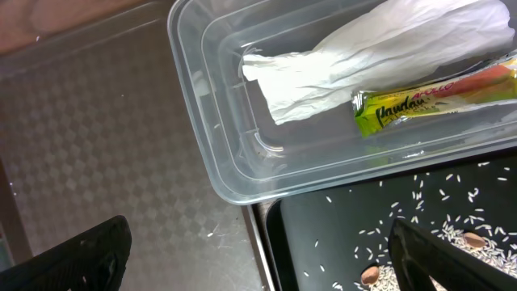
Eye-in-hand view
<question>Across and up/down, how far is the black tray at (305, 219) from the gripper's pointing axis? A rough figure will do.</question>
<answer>0.05 m to the right, 0.11 m down</answer>
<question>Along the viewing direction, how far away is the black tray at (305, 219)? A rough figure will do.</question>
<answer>Roughly 0.26 m</answer>
